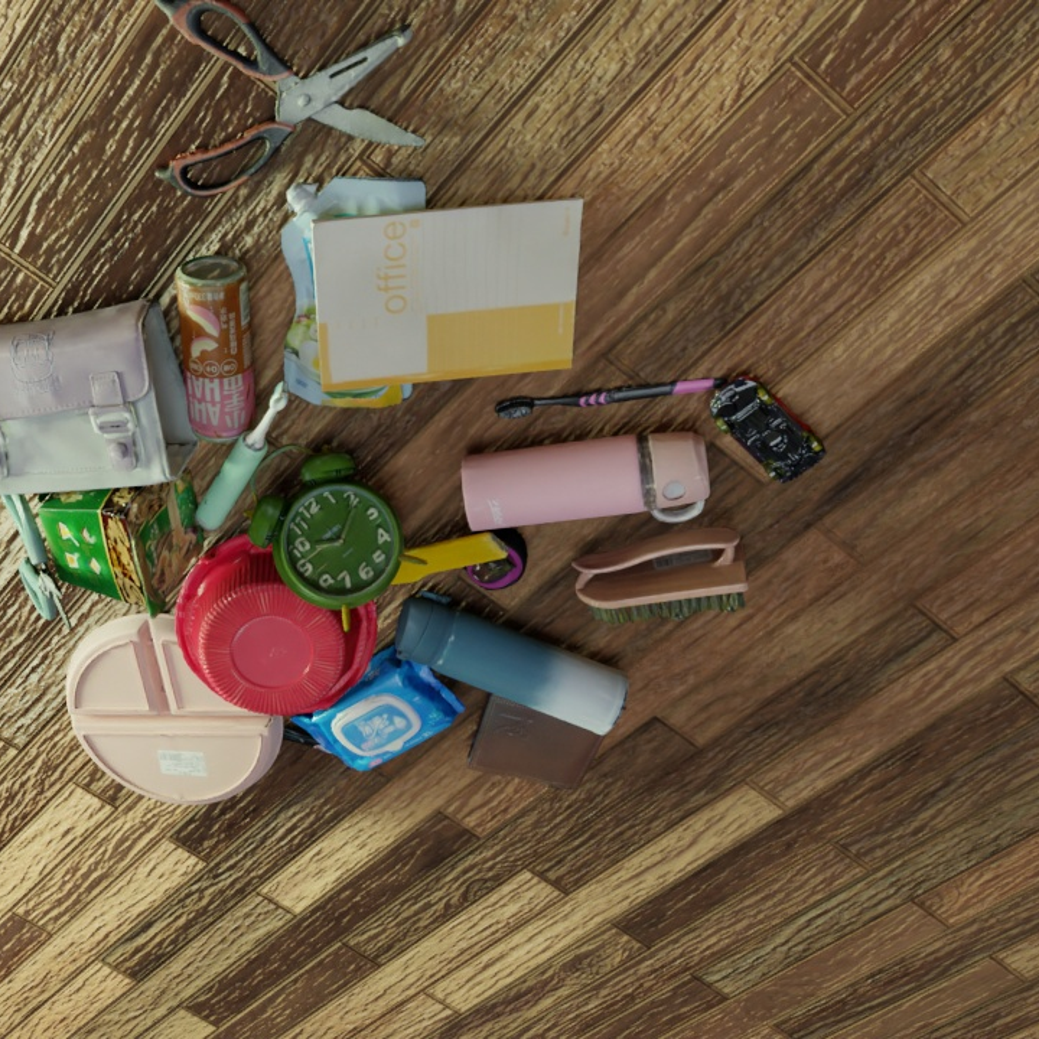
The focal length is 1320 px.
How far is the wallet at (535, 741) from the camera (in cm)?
130.1
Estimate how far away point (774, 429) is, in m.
1.055
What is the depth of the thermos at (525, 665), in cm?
122.8
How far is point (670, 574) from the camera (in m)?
1.119
